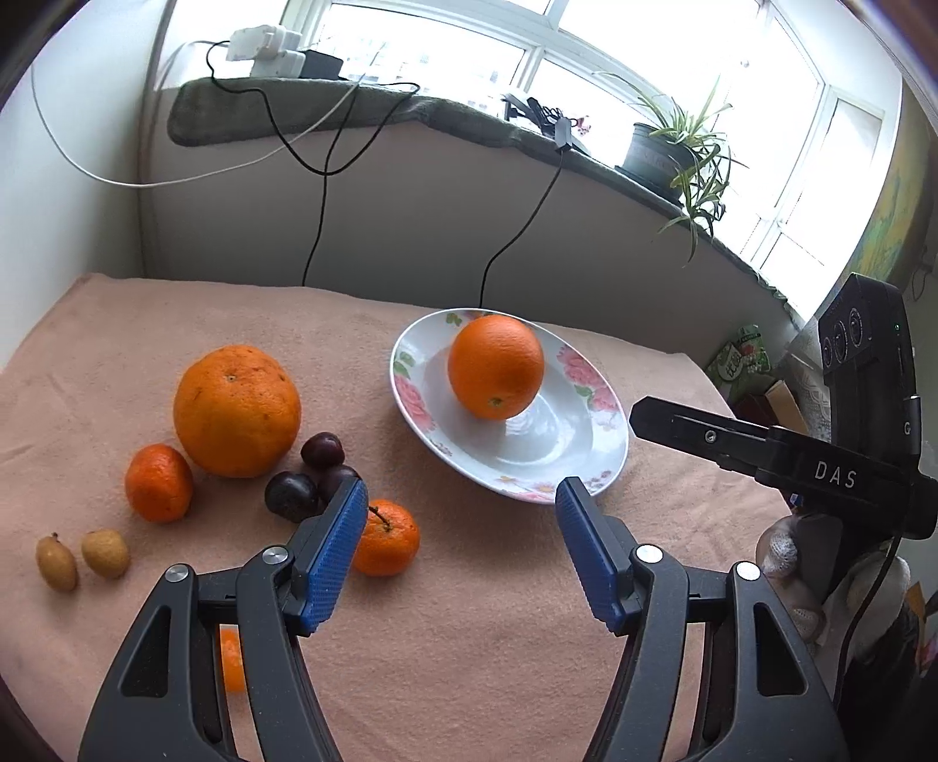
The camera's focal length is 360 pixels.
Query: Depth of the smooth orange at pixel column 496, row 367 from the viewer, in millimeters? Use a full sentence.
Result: The camera sees the smooth orange at pixel column 496, row 367 at a depth of 209 millimeters.
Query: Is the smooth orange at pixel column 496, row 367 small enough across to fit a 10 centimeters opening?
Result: Yes
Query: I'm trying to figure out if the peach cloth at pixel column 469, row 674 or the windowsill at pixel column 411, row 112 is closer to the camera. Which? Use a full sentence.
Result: Of the peach cloth at pixel column 469, row 674 and the windowsill at pixel column 411, row 112, the one in front from the camera's view is the peach cloth.
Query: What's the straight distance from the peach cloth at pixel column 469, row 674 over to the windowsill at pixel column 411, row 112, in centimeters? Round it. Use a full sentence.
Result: The 3D distance between the peach cloth at pixel column 469, row 674 and the windowsill at pixel column 411, row 112 comes to 47 centimeters.
